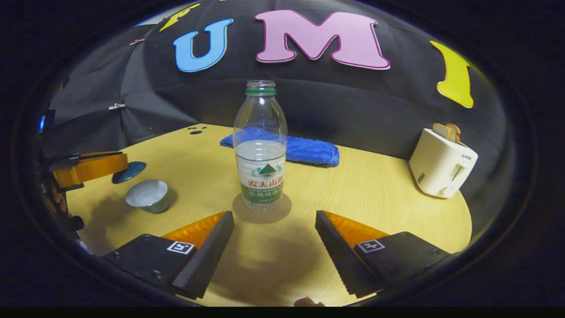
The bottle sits 0.16m from the camera.
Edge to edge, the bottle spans 0.06m.
